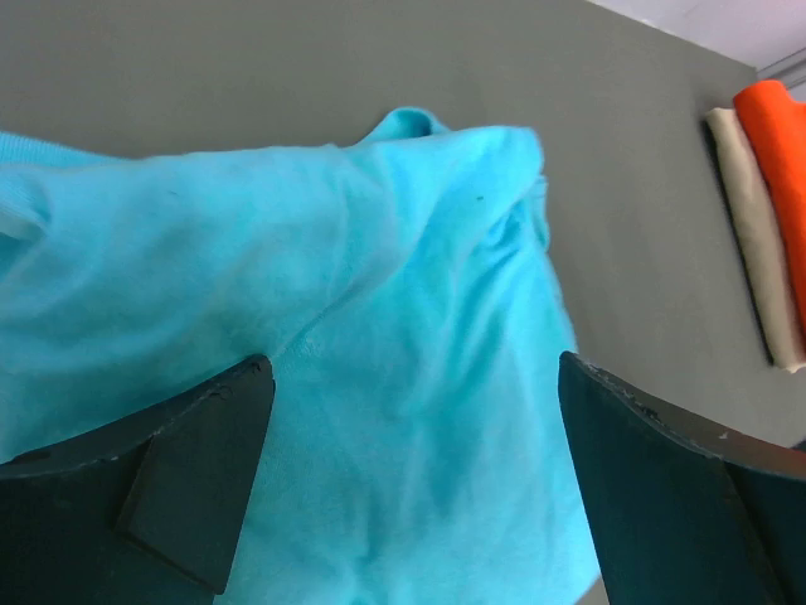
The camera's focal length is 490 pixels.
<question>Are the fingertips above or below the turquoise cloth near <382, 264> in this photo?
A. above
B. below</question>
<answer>B</answer>
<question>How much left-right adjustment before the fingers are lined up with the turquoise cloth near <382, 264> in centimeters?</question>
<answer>1cm to the left</answer>
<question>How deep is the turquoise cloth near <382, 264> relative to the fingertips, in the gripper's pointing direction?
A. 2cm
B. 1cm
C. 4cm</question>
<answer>C</answer>
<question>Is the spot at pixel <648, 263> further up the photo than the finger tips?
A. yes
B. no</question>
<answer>A</answer>
